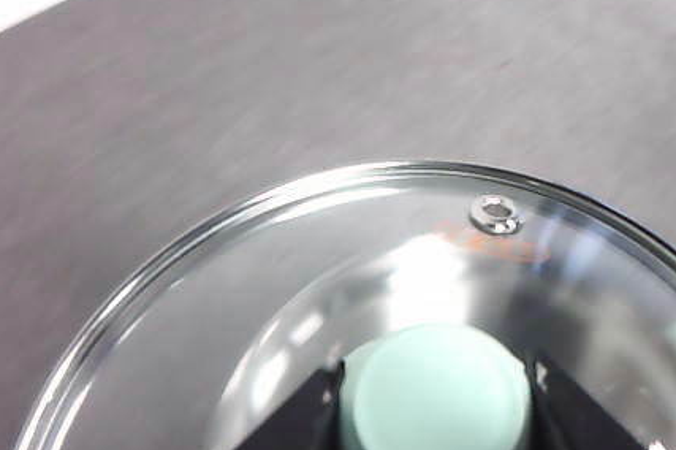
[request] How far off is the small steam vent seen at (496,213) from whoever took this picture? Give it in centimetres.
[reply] 17.6 centimetres
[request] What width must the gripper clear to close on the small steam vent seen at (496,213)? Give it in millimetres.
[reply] 12 millimetres
